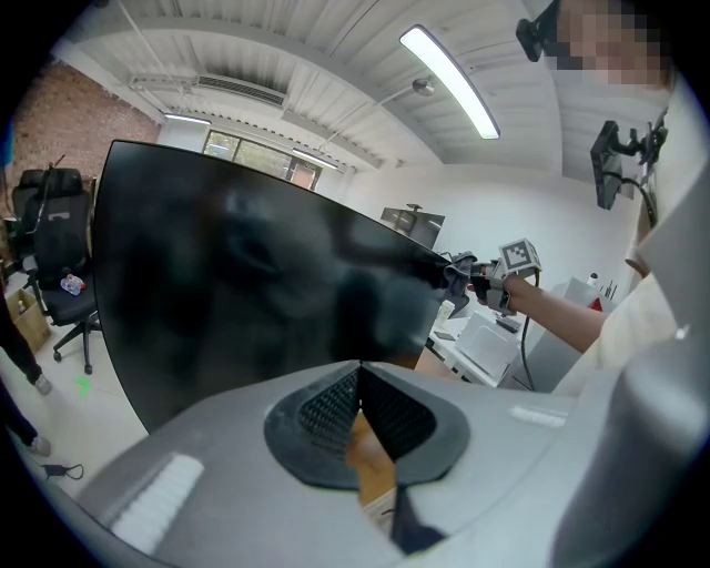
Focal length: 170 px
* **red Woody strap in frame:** no
